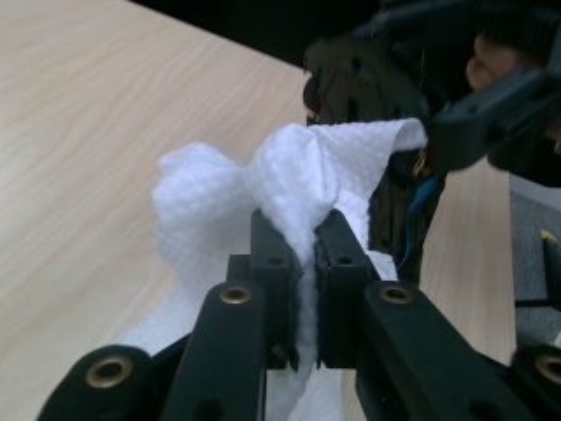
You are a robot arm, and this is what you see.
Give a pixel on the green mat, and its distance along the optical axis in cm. I can't answer that: there isn't a green mat in the photo.
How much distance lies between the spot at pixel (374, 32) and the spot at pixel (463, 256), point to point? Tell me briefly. The distance is about 20.0 cm.
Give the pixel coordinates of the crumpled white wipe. (298, 176)
